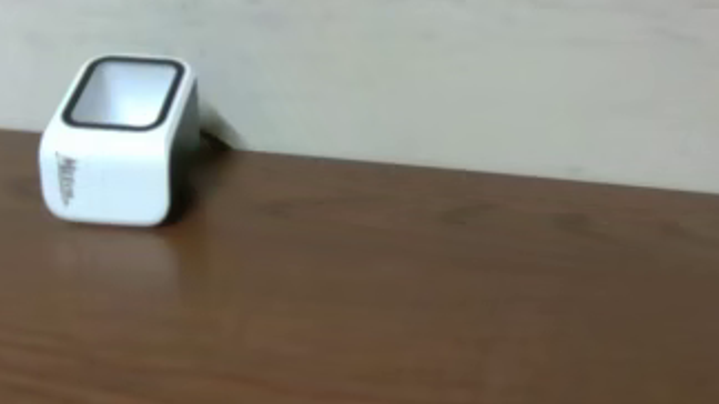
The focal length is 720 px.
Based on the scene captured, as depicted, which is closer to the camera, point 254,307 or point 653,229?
point 254,307

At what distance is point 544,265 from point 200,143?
320mm

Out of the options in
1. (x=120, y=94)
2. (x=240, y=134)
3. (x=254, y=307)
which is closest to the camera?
(x=254, y=307)

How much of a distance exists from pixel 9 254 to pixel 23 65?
0.770 ft

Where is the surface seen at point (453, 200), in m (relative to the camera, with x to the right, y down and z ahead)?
(0.074, 0.000, 0.558)

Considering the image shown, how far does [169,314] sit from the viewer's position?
410mm

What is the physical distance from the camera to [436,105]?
596mm

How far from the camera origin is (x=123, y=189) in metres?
0.483

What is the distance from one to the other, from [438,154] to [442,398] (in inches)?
11.64

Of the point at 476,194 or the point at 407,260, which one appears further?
the point at 476,194

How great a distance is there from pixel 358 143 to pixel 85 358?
31.3cm

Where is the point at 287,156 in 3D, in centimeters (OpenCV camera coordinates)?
(-6.0, -3.8, 62.2)

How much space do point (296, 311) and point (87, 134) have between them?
0.184 m

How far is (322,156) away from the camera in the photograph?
0.627 m

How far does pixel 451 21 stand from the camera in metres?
0.566

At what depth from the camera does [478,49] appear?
0.573m

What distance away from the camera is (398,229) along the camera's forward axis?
1.684ft

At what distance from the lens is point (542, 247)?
1.635 feet

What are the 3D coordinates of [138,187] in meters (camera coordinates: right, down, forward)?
(-0.144, -0.009, 0.481)

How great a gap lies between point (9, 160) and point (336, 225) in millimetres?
279

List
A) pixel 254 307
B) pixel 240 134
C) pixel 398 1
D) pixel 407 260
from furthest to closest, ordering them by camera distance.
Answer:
pixel 240 134, pixel 398 1, pixel 407 260, pixel 254 307

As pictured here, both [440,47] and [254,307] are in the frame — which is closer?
[254,307]

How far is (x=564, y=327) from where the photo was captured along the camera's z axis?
0.413 m
